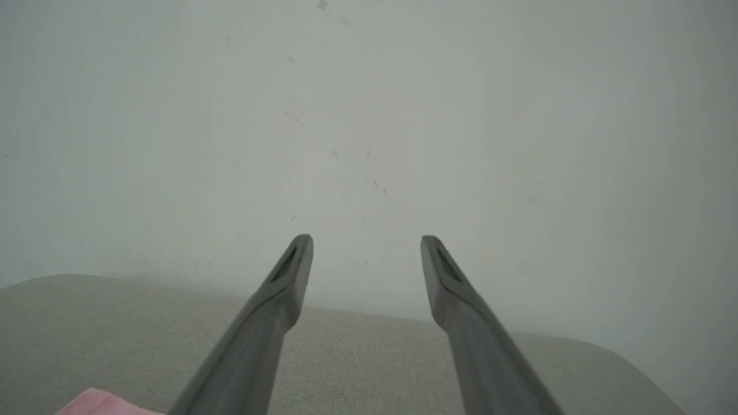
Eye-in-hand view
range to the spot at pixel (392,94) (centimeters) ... 46.1
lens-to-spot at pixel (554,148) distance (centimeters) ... 44.8
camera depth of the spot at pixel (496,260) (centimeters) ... 50.4
